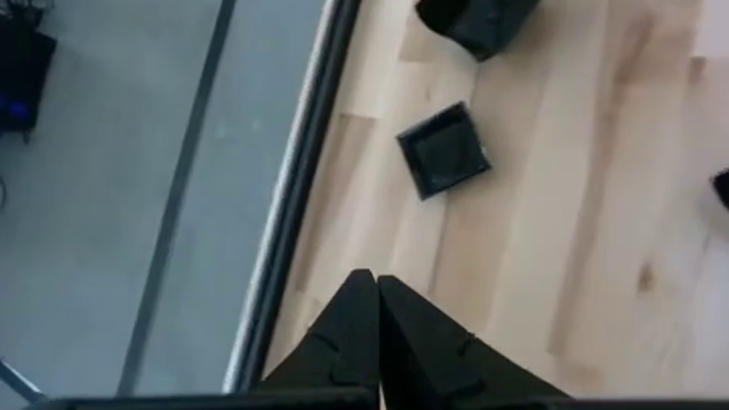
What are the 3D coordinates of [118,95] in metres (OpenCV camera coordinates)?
(-1.031, -0.459, 2.001)

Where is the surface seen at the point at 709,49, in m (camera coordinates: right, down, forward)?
(0.230, -0.104, 0.341)

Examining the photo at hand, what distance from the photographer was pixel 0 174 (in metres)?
2.331

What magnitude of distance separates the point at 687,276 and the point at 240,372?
0.362m

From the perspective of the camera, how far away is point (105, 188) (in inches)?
76.63

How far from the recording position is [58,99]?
7.200ft

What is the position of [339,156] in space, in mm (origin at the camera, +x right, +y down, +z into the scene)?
(-24, -45, 457)

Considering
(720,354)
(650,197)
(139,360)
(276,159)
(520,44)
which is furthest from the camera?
(139,360)

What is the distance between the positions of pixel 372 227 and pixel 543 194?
5.54 inches

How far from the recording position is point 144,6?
2.015 meters

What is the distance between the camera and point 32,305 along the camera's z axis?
205.7cm

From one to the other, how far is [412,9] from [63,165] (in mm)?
2158

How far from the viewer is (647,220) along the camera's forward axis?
34.2 centimetres

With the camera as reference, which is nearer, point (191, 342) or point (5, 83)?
point (191, 342)

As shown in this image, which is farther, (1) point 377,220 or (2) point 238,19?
(2) point 238,19

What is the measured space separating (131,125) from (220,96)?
0.474 m

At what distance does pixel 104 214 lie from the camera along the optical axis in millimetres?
1927

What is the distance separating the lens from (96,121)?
204.6cm

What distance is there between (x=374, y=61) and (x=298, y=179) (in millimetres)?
129

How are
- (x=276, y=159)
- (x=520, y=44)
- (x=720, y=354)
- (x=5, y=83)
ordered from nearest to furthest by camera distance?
(x=720, y=354)
(x=520, y=44)
(x=276, y=159)
(x=5, y=83)

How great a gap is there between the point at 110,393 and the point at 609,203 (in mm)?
1929

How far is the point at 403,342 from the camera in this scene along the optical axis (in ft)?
0.258

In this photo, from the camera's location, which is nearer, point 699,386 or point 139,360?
point 699,386
